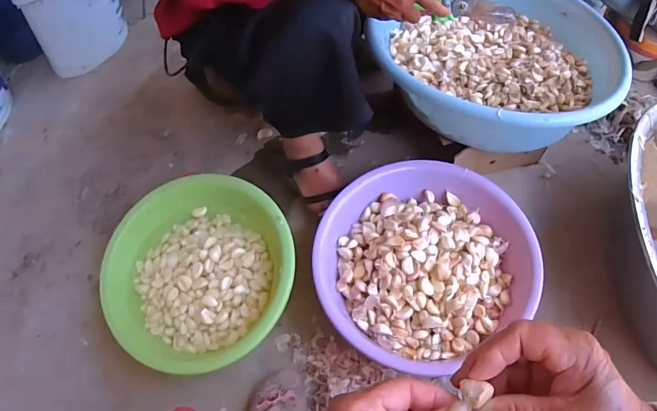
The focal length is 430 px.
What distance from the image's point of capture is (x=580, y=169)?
0.865 m

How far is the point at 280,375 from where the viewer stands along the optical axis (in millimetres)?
628

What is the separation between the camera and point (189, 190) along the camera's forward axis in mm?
771

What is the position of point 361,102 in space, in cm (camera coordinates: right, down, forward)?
(3.8, -13.2, 53.3)

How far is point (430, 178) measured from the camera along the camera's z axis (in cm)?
75.4

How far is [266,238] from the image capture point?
29.19 inches

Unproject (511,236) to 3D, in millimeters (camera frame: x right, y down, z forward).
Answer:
(312, 47, 689)

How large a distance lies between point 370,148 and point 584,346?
0.722m

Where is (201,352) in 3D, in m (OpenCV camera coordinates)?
(-0.216, 0.228, 0.651)

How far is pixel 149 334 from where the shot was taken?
655 millimetres

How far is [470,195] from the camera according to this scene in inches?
28.89

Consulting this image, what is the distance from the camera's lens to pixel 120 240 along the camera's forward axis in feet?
2.263

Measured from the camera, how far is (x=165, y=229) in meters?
0.759

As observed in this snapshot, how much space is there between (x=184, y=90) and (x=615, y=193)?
1081 millimetres
